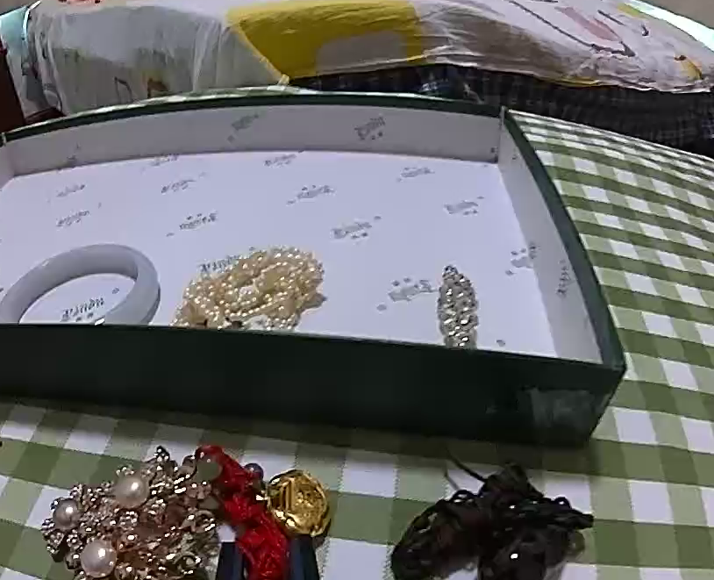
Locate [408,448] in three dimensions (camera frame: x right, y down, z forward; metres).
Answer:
(0.015, 0.045, 0.149)

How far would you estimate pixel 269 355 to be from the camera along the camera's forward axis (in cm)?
13.5

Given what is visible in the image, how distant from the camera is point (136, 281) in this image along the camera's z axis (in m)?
0.198

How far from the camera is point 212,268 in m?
0.218

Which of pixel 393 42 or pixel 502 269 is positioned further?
pixel 393 42

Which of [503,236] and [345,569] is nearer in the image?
[345,569]

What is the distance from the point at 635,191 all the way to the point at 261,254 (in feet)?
0.785

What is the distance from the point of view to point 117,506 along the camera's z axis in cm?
11.7

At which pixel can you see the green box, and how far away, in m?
(194, 385), 0.146 m

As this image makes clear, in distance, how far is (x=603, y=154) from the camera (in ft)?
1.082

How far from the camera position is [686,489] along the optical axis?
139 millimetres

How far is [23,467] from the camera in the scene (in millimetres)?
137

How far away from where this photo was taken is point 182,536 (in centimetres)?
11.4

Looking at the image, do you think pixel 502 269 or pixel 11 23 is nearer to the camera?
pixel 502 269

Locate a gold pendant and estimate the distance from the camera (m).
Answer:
[299,504], 0.126 m

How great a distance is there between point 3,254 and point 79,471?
164 mm

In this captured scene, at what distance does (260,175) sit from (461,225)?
0.112m

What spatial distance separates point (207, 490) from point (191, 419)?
3.6cm

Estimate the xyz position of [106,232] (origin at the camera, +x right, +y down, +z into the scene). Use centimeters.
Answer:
(-12.1, -3.3, 24.7)
